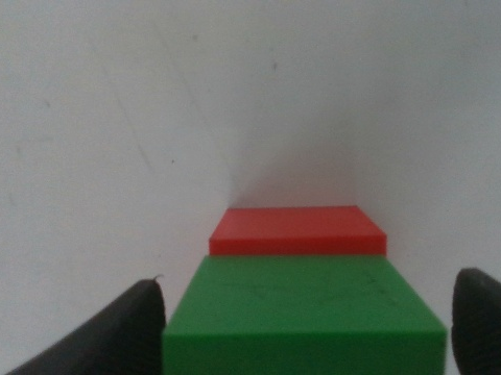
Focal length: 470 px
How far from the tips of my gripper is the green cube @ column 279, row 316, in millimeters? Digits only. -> 24
